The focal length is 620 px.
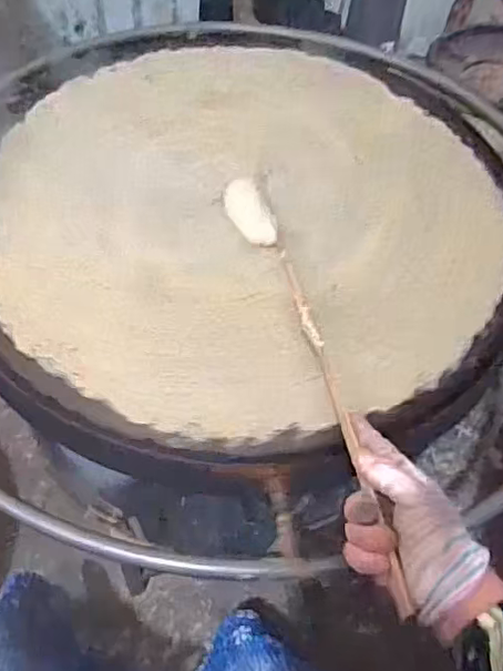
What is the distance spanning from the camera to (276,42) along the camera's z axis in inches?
35.95

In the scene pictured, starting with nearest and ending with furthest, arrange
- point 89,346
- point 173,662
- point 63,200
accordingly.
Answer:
1. point 89,346
2. point 63,200
3. point 173,662

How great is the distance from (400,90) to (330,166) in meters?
0.18

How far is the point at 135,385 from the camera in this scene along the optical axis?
1.933ft

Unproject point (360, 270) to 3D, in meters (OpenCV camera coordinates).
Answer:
(0.107, -0.064, 0.689)

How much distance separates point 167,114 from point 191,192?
13.2 centimetres

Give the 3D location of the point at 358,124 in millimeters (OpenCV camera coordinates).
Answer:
(121, -253, 818)

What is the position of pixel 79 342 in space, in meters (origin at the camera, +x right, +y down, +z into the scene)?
(-0.177, 0.009, 0.608)

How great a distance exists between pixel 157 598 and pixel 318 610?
257mm

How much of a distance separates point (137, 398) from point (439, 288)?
0.33m

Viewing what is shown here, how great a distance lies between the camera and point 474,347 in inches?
25.26

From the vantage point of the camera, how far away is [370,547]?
469 millimetres

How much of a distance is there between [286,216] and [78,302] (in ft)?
0.83

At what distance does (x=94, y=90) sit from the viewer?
0.82 meters

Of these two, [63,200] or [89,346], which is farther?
[63,200]

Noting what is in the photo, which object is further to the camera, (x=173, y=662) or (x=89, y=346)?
(x=173, y=662)

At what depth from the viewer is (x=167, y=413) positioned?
0.57 m

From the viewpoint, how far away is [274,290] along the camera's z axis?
2.146ft

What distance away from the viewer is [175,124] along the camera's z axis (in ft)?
2.54

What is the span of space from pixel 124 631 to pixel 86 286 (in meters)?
0.61

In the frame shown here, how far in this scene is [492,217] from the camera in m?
0.74

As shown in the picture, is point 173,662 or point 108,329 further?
point 173,662

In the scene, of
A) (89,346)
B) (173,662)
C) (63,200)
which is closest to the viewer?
(89,346)
